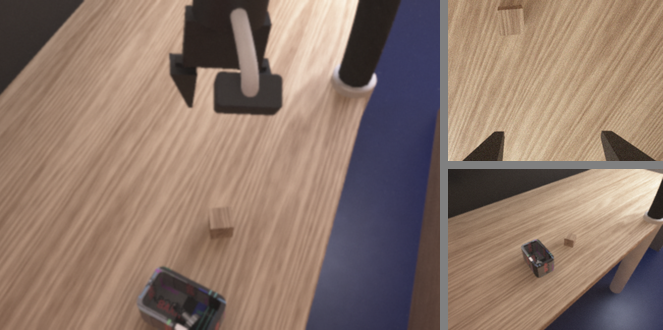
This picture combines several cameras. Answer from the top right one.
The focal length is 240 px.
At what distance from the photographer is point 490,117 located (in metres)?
0.450

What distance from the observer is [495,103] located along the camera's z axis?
1.442 ft

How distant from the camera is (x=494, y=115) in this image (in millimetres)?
451

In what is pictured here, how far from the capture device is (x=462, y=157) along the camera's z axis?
47.9cm

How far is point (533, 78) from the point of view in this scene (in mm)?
433

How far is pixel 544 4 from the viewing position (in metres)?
0.381

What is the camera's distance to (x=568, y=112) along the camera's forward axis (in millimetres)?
478

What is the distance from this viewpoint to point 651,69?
0.471 metres
